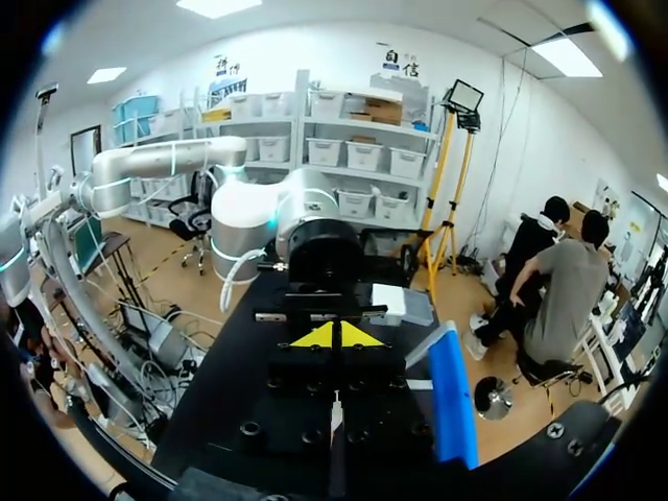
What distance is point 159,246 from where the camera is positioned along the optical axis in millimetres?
2133

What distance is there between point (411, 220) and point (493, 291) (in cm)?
122.9

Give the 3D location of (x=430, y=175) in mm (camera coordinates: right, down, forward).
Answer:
(815, -606, 1773)

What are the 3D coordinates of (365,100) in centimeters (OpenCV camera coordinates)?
(25.0, -131.7, 170.8)

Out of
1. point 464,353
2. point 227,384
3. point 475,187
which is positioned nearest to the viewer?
point 227,384

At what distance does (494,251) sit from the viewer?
2.370 meters

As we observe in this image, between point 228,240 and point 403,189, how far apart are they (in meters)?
2.062

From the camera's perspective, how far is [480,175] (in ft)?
6.557

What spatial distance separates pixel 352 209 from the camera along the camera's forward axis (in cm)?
188.0

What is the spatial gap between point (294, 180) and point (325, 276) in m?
0.229

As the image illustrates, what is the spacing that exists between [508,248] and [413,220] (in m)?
1.423

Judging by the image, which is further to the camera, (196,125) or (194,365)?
(196,125)

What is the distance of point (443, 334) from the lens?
1.122 ft

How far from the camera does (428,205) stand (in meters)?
1.690

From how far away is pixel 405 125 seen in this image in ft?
6.021

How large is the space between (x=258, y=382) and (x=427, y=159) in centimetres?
202.8

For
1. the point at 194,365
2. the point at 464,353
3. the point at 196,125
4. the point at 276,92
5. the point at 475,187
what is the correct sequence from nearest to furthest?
the point at 194,365 → the point at 464,353 → the point at 276,92 → the point at 196,125 → the point at 475,187

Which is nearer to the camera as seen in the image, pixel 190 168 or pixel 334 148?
pixel 190 168

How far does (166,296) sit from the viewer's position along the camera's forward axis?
1.511 meters

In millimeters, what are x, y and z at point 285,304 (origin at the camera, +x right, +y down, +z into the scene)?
(-52, 58, 204)

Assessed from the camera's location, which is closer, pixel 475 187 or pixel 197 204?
pixel 197 204

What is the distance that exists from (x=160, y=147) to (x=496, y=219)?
2991mm

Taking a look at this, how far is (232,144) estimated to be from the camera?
21.42 inches
